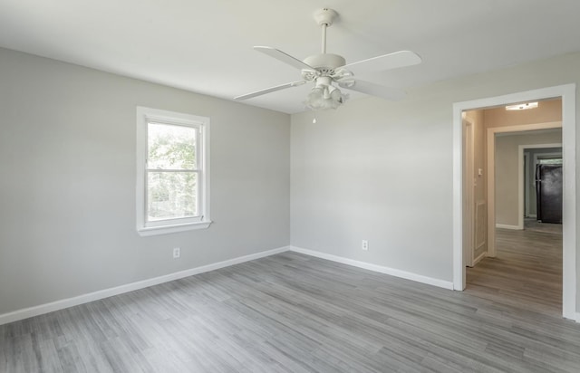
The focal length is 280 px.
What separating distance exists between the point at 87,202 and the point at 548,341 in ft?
14.9

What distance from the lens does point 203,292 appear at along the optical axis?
132 inches

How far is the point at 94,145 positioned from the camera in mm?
3131

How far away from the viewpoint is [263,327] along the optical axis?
2.59 meters

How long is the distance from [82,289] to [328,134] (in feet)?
12.8

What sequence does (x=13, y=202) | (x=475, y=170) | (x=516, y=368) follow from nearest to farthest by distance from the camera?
(x=516, y=368)
(x=13, y=202)
(x=475, y=170)

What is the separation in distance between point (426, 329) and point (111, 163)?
3686mm

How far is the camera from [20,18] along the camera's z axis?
7.03ft

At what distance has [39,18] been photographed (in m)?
2.15

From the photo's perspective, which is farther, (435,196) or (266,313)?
(435,196)

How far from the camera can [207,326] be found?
260 cm

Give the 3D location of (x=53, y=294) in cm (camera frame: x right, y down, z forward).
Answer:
(-241, 111, 289)

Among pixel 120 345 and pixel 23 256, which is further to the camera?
pixel 23 256

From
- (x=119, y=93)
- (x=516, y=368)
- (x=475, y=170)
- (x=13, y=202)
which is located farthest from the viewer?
(x=475, y=170)

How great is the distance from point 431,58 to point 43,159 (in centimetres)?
400

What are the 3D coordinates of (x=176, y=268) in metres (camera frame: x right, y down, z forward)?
(-1.54, 1.11, 3.84)

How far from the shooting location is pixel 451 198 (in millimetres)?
3438

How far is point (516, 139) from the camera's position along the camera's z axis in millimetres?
7461

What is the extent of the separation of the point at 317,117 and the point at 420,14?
287 centimetres

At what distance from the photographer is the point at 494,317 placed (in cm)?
275

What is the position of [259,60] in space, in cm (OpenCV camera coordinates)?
(-31, -128, 288)

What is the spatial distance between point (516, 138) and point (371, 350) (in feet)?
25.9

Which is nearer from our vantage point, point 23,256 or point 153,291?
point 23,256
